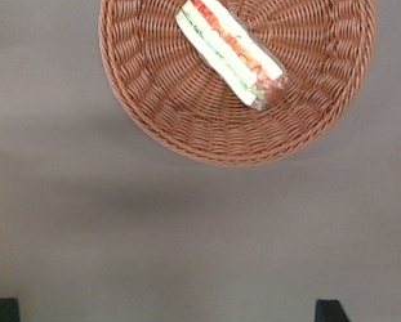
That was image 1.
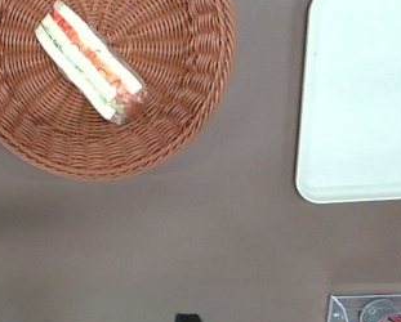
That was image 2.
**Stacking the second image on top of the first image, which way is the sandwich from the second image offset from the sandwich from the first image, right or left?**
Left.

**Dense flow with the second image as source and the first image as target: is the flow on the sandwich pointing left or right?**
Right.

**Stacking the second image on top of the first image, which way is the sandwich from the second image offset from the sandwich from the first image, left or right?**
Left.

